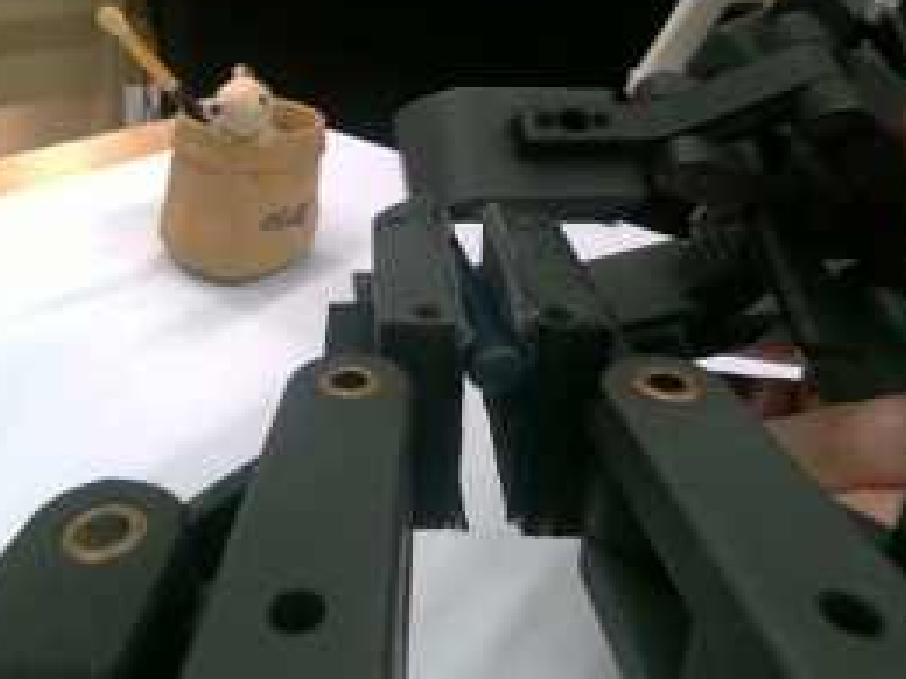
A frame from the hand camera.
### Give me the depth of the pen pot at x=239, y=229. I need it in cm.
37.0 cm

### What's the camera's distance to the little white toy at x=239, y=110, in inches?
13.5 in

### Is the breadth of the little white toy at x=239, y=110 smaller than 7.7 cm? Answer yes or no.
Yes

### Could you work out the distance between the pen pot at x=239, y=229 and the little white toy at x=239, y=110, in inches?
2.4 in

